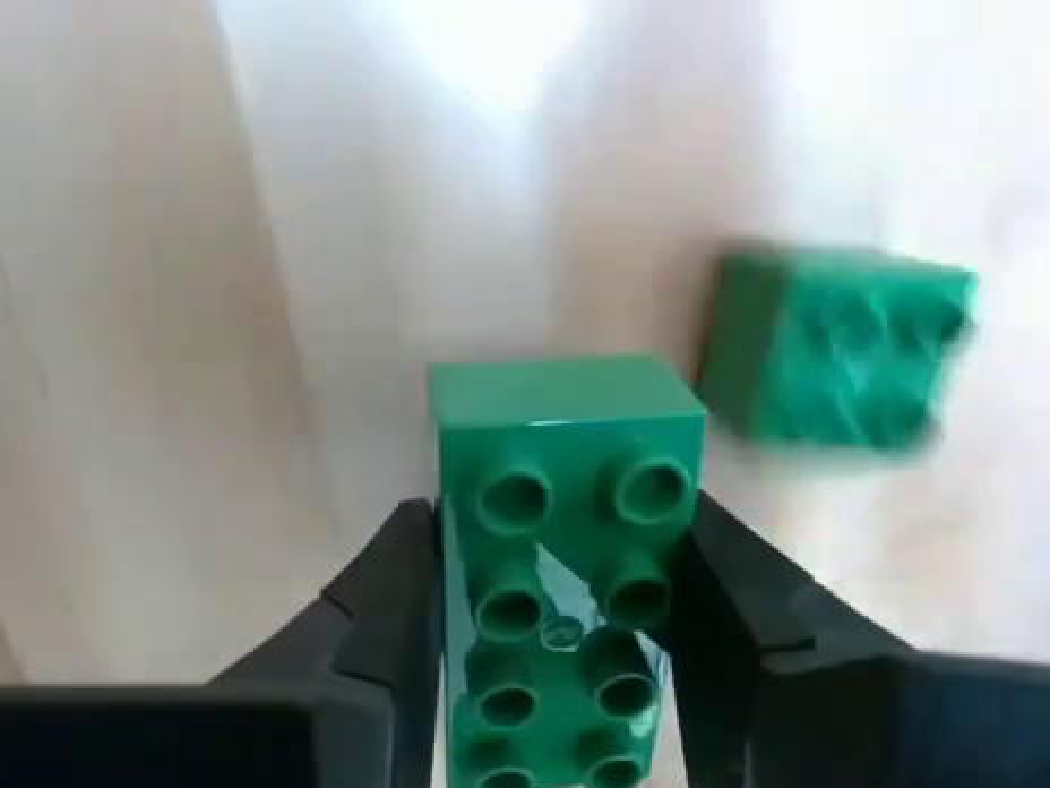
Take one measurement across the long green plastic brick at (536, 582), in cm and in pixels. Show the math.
True size ≈ 2.6 cm
Edge pixels: (447, 587), (667, 576)
Size in pixels = √((667 - 447)² + (587 - 576)²) = 220 px
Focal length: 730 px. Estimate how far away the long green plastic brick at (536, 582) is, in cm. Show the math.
Distance = focal length · true size / size in pixels = 730 · 2.6 / 220 = 8.6 cm
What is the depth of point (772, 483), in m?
0.145
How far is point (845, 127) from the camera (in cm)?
12.1
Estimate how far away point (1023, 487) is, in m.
0.153
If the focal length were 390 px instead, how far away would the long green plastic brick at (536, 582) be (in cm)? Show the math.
Distance = focal length · true size / size in pixels = 390 · 2.6 / 220 = 4.6 cm
